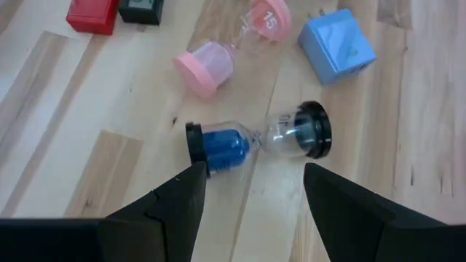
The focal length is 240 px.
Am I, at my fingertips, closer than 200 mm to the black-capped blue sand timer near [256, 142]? yes
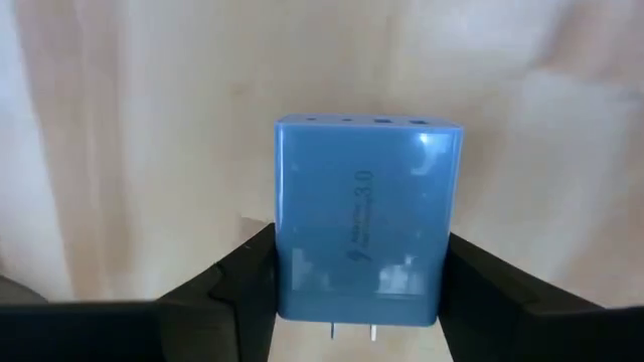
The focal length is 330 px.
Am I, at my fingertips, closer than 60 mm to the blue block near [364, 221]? yes
